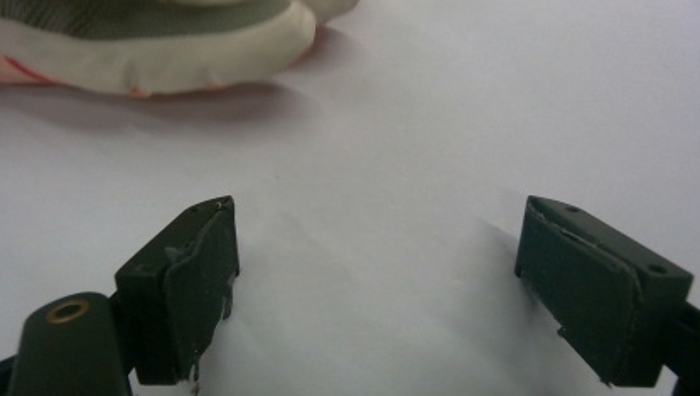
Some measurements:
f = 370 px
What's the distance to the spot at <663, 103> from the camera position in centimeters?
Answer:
The camera is 16.0 cm from the spot at <663, 103>.
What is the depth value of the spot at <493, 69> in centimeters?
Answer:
That's 16.3 cm.
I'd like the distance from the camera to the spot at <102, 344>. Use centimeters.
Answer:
About 5.1 cm from the camera.
